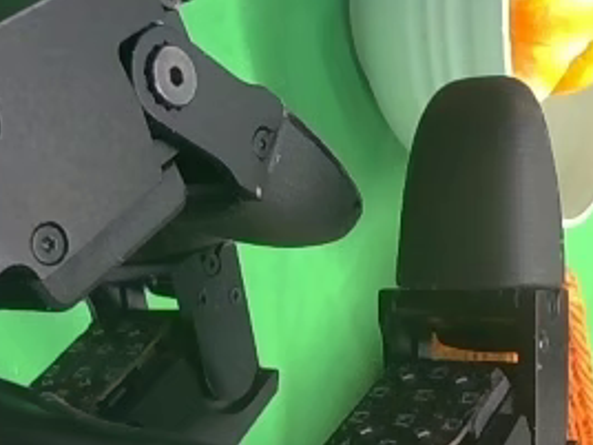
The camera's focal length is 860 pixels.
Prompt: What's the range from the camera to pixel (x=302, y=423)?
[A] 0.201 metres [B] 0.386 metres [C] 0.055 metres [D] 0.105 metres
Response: [B]

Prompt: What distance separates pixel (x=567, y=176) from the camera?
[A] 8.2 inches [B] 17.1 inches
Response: [B]

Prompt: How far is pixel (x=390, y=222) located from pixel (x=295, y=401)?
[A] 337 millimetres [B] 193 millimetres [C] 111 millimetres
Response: [C]

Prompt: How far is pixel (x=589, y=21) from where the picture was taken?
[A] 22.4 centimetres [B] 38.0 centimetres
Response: [B]

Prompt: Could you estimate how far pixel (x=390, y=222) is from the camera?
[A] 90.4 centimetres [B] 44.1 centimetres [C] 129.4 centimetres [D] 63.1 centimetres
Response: [B]

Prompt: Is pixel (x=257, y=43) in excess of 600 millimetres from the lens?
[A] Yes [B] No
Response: [B]

